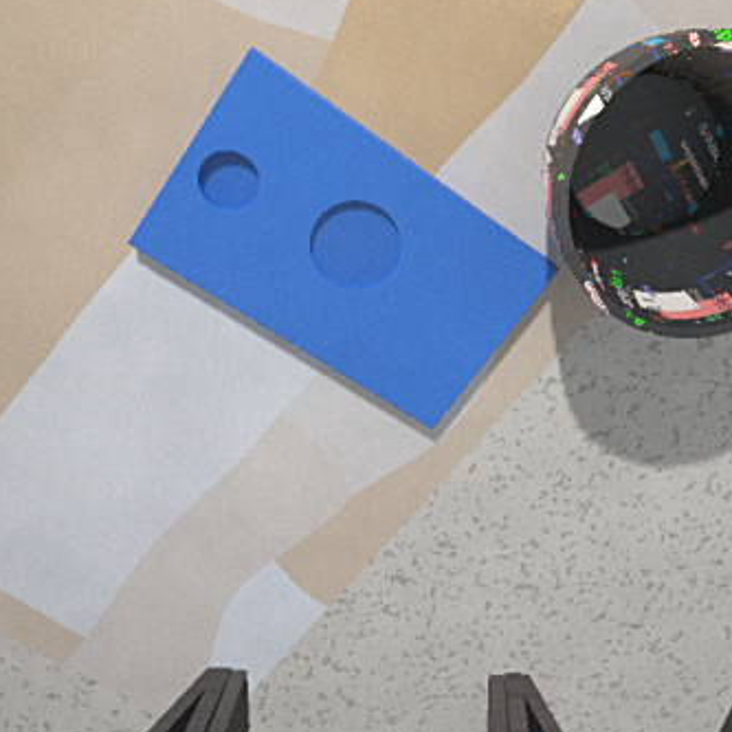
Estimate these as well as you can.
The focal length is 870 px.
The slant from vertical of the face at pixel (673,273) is 15°.
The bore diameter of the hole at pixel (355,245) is 31 mm.
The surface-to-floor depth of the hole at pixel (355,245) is 4 mm.
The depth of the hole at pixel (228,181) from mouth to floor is 6 mm.
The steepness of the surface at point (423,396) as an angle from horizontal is 0°.
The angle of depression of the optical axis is 66°.
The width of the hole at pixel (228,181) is 20 mm.
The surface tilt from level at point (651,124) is 0°.
